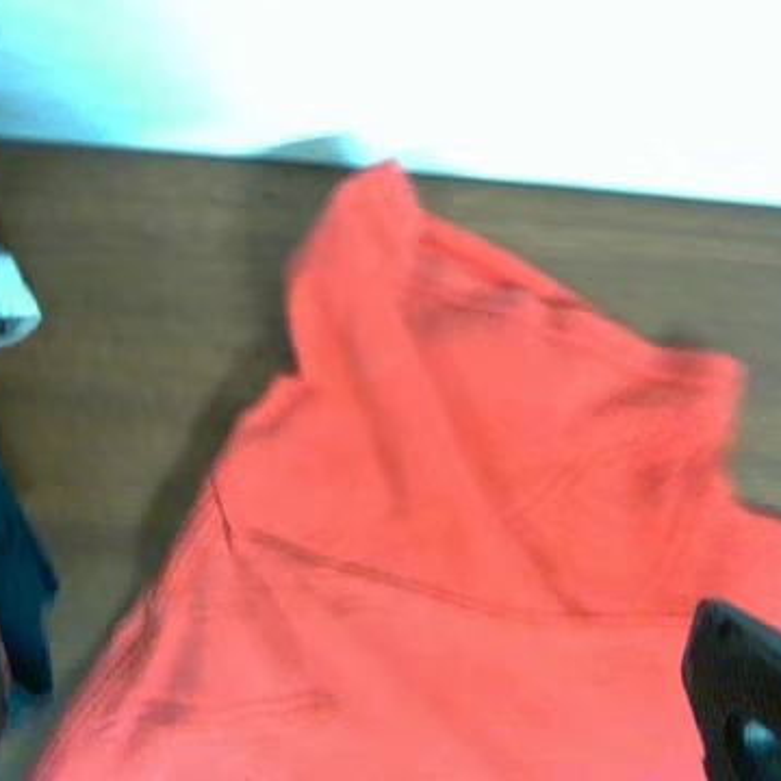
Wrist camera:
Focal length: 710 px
From where the picture was taken, the red fabric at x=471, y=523 is about 26.4 cm away.
Relative to the gripper, the red fabric is on the right.
